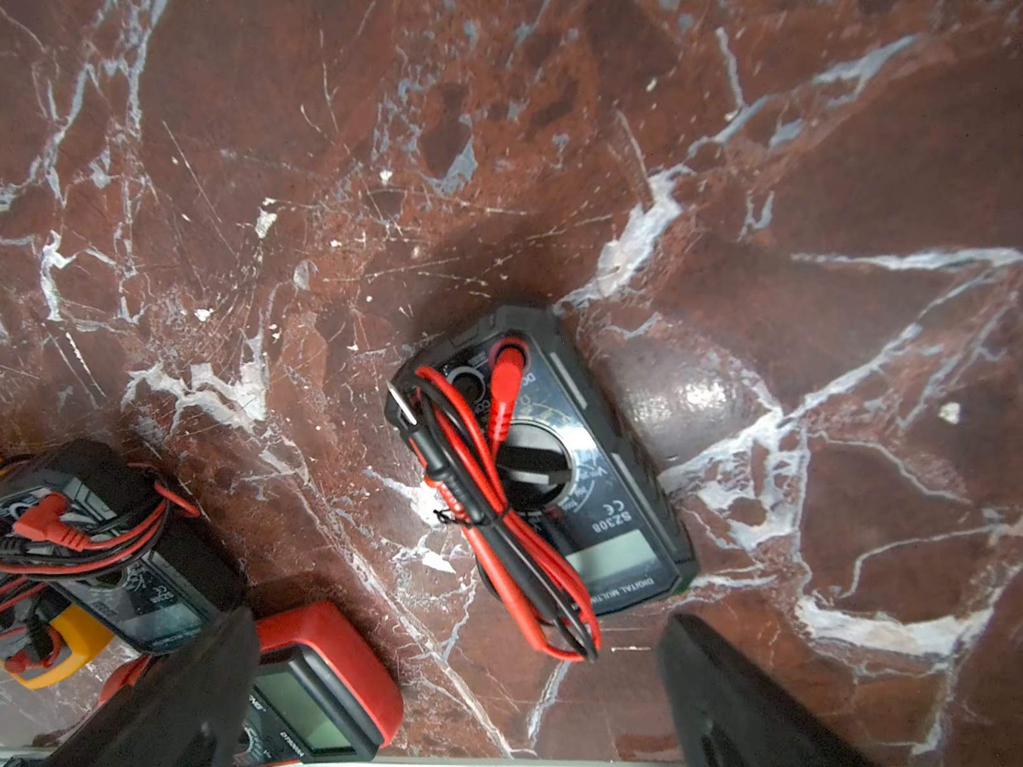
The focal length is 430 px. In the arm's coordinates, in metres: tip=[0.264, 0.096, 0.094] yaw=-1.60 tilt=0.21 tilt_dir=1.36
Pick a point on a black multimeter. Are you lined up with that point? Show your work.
Black multimeter: at (545, 472)
Spot straight below the gripper: (485, 506)
Error right in the image ≈ 0.017 m
Error up in the image ≈ 0.002 m
Image right, in the arm's axes = (cos(yaw), sin(yaw)) = (cos(-1.60), sin(-1.60)) = (-0.029, -1.000)
Image up, in the arm's axes = (-sin(yaw), cos(yaw)) = (1.000, -0.029)
Move = error right * image right + error up * image up = 0.017 * (-0.029, -1.000) + 0.002 * (1.000, -0.029) = (0.002, -0.017) m
Target = tip + move = (0.264, 0.096) + (0.002, -0.017) = (0.266, 0.079) m
Distance to move = sqrt(0.002^2 + (-0.017)^2) = 0.017 m
Lined up (within 0.02 m)? 0.017 < 0.02, so yes
